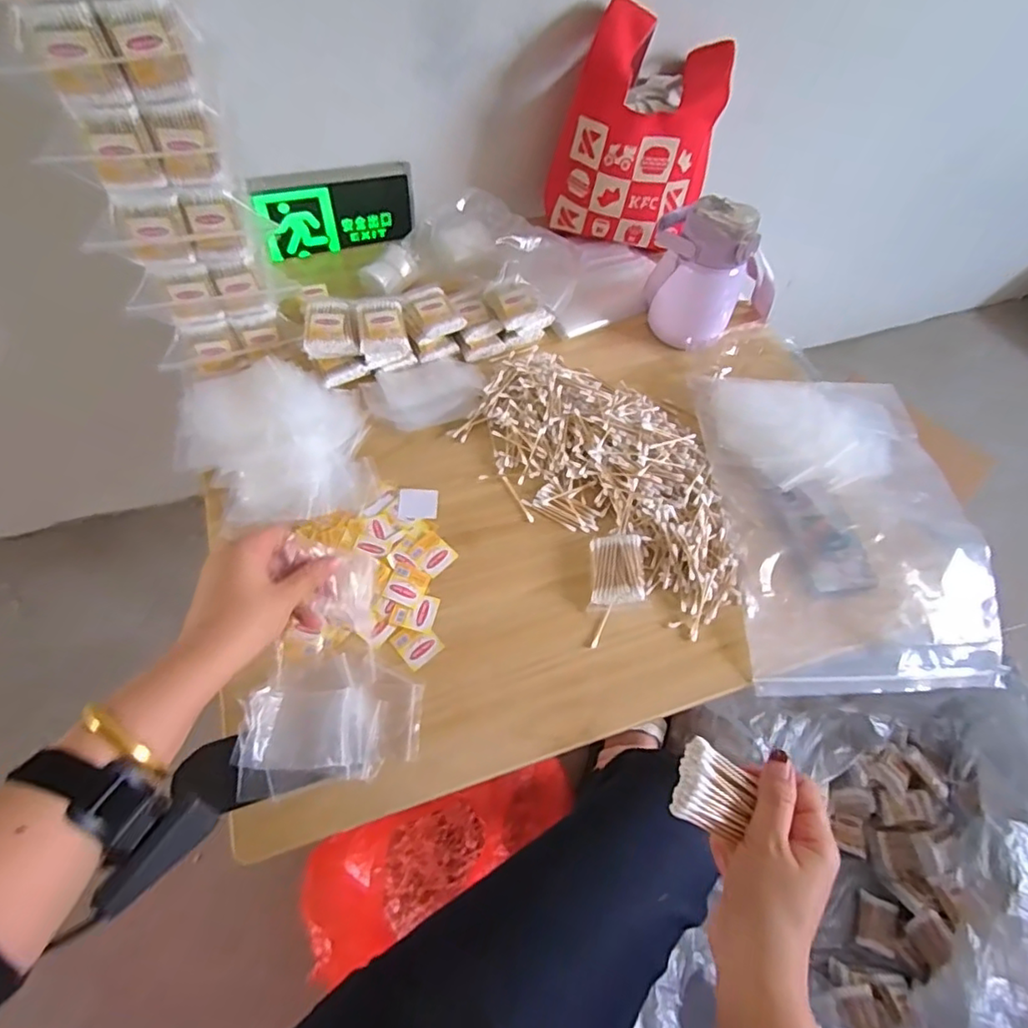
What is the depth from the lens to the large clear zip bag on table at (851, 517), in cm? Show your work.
Edge pixels: (845, 382), (845, 695)
Actual size parallel to the image plane ≈ 36.1 cm
Size in the image = 695 − 382 = 313 px
Focal length ≈ 590 px
Distance = focal length × actual size / size in the image = 590 × 36.1 / 313 = 68.0 cm
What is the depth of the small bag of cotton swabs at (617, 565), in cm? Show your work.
Edge pixels: (617, 532), (617, 606)
Actual size parallel to the image plane ≈ 7.7 cm
Size in the image = 606 − 532 = 74 px
Distance = focal length × actual size / size in the image = 590 × 7.7 / 74 = 61.4 cm
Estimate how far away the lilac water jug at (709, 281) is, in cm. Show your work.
Edge pixels: (706, 195), (706, 344)
Actual size parallel to the image plane ≈ 18.8 cm
Size in the image = 344 − 195 = 149 px
Distance = focal length × actual size / size in the image = 590 × 18.8 / 149 = 74.4 cm
